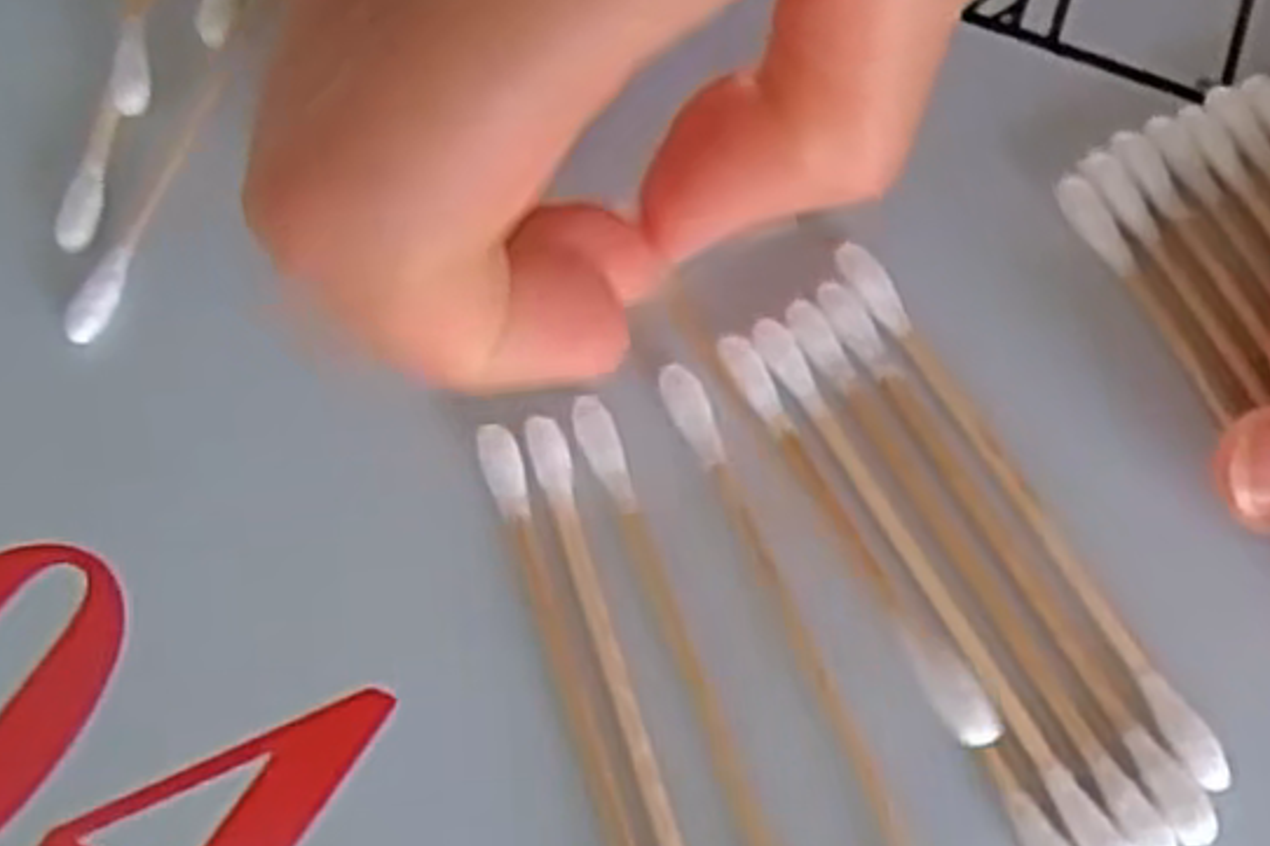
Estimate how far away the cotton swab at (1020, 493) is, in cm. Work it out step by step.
Opposite edges: (840, 244), (1227, 789)
Real span ≈ 7.7 cm
Span in the image = sqrt((1227 - 840)^2 + (789 - 244)^2) = 668 px
Focal length ≈ 1590 px
Depth = focal length * real span / span in the image = 1590 * 7.7 / 668 = 18.3 cm
